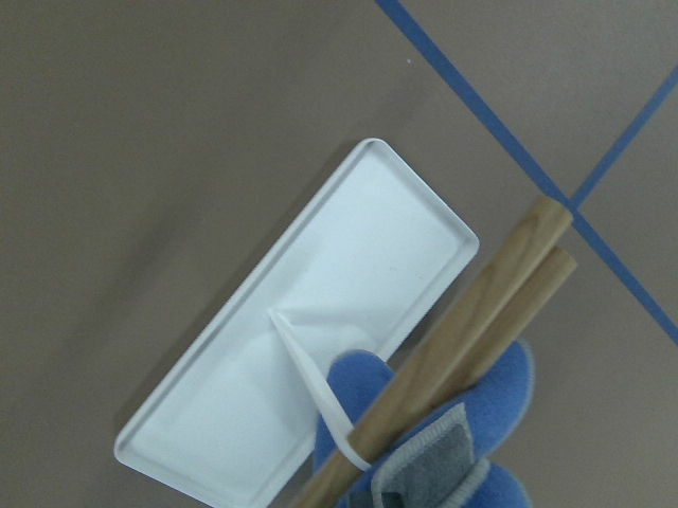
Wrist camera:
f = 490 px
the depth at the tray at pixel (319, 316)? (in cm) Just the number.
29.4

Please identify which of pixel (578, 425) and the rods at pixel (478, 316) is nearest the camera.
rods at pixel (478, 316)

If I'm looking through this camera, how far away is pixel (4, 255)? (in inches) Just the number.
9.4

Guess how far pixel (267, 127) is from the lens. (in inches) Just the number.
10.3

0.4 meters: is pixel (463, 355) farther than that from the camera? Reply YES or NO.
NO.

